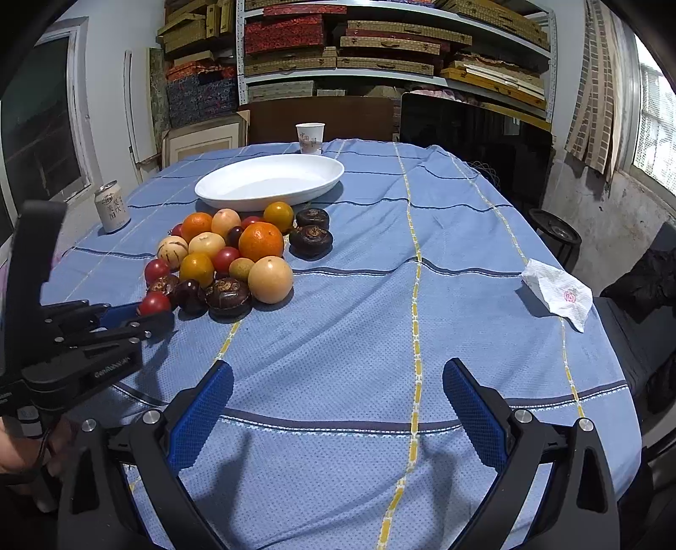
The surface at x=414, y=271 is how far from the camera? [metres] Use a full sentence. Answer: In camera coordinates, the surface at x=414, y=271 has a depth of 0.239 metres.
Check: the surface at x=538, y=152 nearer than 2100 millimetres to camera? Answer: yes
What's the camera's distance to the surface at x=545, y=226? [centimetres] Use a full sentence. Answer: The z-distance from the camera to the surface at x=545, y=226 is 102.4 centimetres.
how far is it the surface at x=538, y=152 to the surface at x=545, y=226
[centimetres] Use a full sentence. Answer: From the surface at x=538, y=152 to the surface at x=545, y=226 it is 51.9 centimetres.
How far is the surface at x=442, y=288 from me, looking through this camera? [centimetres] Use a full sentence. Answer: The surface at x=442, y=288 is at a depth of 23.7 centimetres.
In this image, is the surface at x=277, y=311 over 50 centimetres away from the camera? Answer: no
